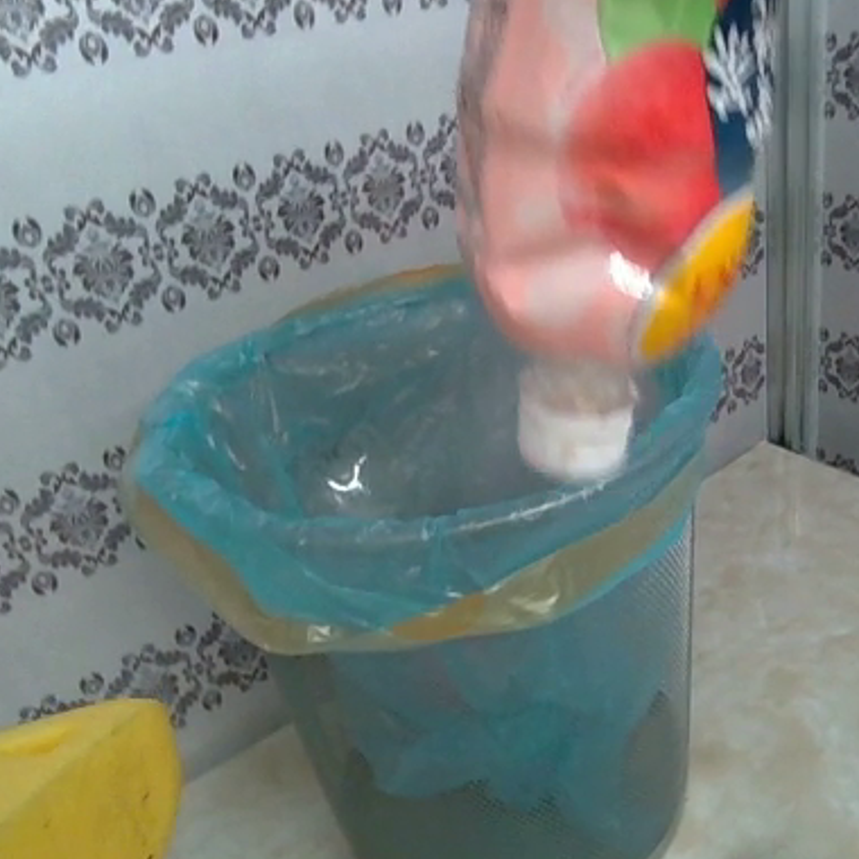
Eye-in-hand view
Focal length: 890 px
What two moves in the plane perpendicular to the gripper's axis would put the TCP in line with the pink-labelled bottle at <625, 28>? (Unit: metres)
right: 0.014 m, then up: 0.066 m
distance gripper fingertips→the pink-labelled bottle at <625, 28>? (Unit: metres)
0.132 m
